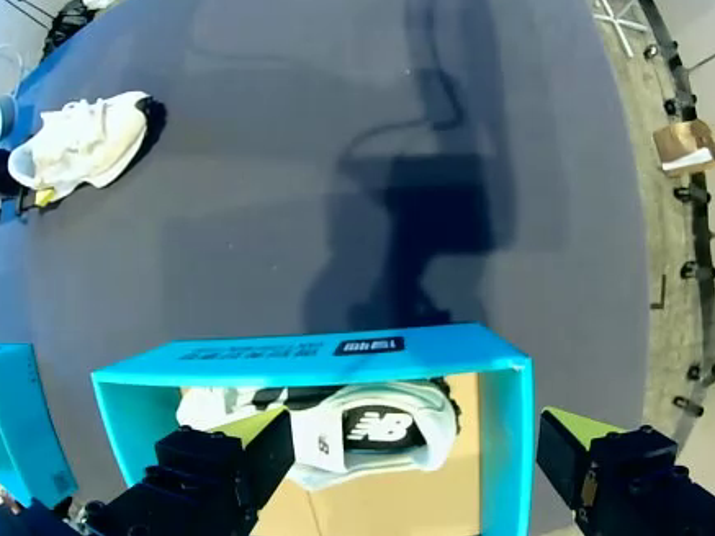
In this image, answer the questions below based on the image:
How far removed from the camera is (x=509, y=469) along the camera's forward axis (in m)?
0.230

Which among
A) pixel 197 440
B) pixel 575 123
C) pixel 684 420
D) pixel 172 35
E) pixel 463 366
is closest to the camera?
pixel 197 440

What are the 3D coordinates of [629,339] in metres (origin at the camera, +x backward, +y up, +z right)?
(-0.319, -0.086, 0.326)

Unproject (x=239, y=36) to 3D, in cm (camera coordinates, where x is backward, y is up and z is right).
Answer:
(-37.4, 31.0, -17.4)

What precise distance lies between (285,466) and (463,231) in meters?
0.298

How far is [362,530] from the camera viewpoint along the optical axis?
1.147ft

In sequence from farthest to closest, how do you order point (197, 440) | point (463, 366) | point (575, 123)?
point (575, 123)
point (463, 366)
point (197, 440)

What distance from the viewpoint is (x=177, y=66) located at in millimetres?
385

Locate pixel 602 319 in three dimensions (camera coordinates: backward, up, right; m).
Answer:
(-0.324, -0.059, 0.281)

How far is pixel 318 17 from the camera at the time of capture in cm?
36.2

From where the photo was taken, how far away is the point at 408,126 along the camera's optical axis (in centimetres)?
34.9

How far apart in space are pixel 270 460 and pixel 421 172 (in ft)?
1.035

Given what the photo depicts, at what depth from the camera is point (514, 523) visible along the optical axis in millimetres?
211

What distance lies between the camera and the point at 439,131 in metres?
0.346

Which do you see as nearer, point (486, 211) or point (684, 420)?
point (486, 211)

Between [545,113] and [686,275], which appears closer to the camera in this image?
[545,113]

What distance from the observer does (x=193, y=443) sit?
2.93 inches

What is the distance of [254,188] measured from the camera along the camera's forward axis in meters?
0.368

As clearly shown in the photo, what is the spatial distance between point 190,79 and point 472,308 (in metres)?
0.463

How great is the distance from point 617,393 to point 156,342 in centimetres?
58.8

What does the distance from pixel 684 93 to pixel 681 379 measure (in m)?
1.440

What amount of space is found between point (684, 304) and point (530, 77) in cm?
141.7

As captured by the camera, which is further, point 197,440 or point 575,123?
point 575,123
